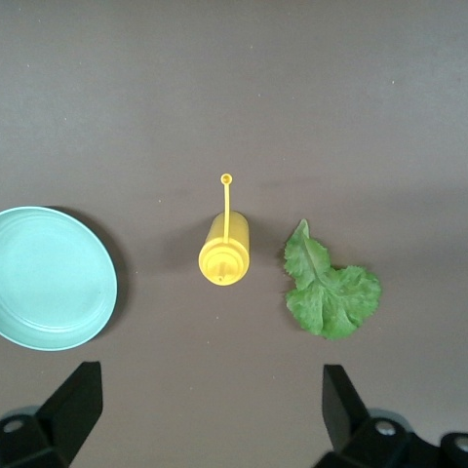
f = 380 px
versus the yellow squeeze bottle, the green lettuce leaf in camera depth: farther
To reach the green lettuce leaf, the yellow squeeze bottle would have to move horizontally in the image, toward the right.
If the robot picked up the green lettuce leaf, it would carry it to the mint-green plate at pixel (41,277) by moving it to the left in the frame.
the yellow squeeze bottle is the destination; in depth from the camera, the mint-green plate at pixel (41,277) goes closer
